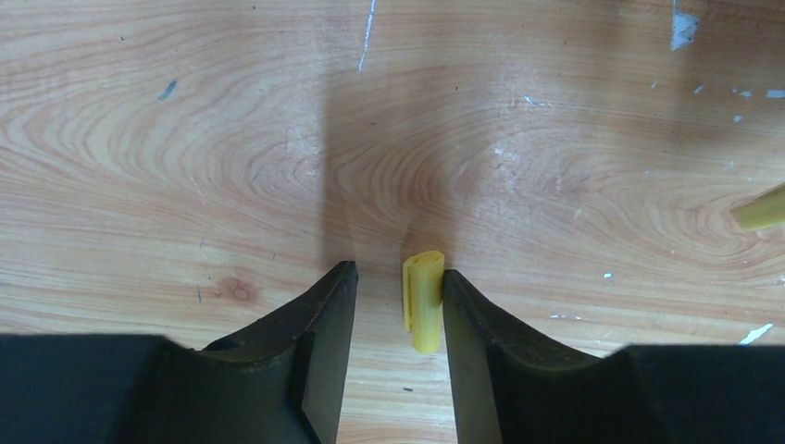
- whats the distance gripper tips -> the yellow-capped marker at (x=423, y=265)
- 0.012 m.
